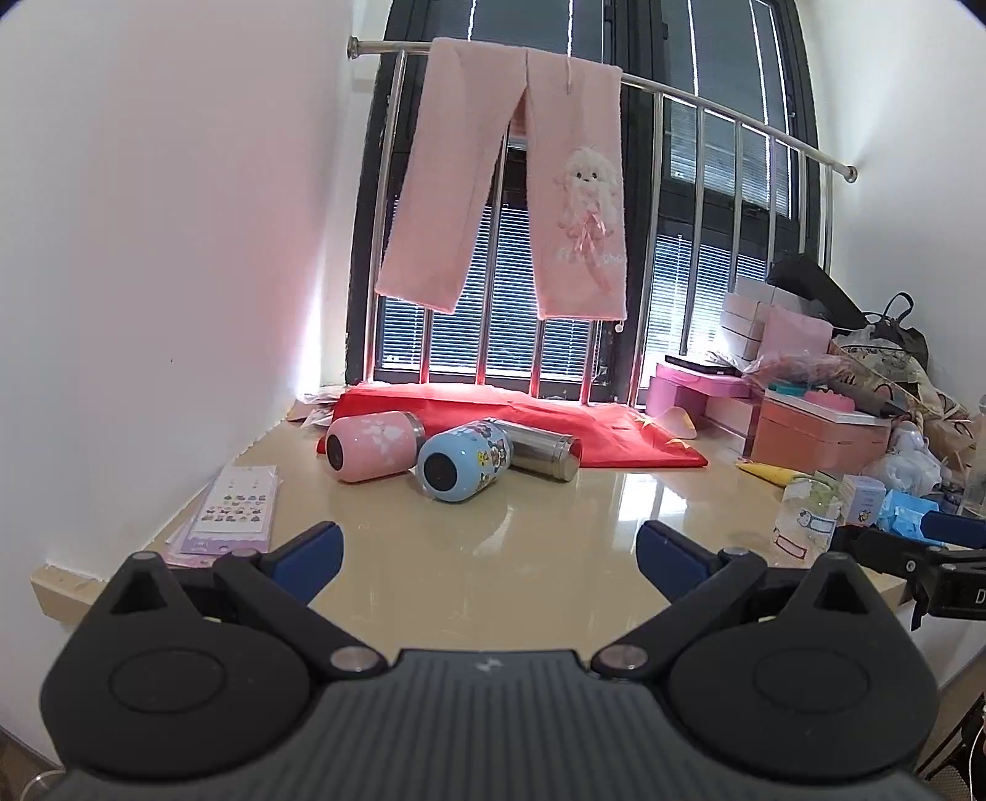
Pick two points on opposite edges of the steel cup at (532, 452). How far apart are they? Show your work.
Real span ~ 6.2 cm
Opposite edges: (528, 472), (538, 429)
Span in pixels = sqrt((538 - 528)**2 + (472 - 429)**2) = 44 px
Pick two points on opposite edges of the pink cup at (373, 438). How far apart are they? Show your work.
Real span ~ 8.1 cm
Opposite edges: (370, 414), (380, 478)
Span in pixels = sqrt((380 - 370)**2 + (478 - 414)**2) = 65 px
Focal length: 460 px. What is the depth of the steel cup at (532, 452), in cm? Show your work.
Depth = focal length * real span / span in pixels = 460 * 6.2 / 44 = 64.8 cm
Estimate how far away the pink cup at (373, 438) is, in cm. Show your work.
Depth = focal length * real span / span in pixels = 460 * 8.1 / 65 = 57.3 cm
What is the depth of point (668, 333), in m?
1.170
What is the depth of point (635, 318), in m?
1.114
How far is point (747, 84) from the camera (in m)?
1.053
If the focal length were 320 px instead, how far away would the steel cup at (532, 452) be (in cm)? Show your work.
Depth = focal length * real span / span in pixels = 320 * 6.2 / 44 = 45.1 cm
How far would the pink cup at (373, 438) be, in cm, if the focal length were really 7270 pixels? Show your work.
Depth = focal length * real span / span in pixels = 7270 * 8.1 / 65 = 906.0 cm
